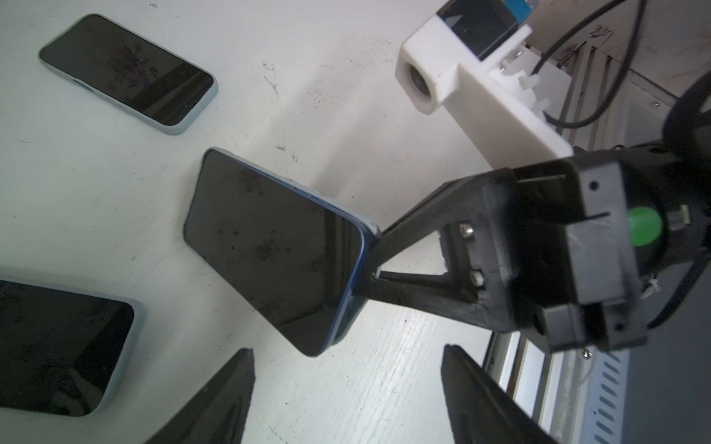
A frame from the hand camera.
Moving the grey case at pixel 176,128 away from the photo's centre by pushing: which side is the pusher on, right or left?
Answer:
right
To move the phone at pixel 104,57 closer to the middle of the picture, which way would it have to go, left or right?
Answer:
right
